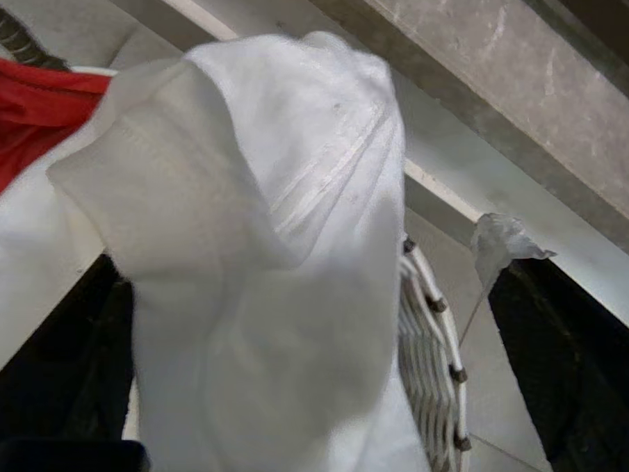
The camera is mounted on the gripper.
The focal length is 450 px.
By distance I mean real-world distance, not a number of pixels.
I want to know how far the spot at pixel (493, 13) is from the spot at pixel (496, 84).
5.6 centimetres

What's the z-distance of the spot at pixel (595, 115) from the camera?
40.1 centimetres

distance camera the spot at pixel (496, 84)
36.6 centimetres

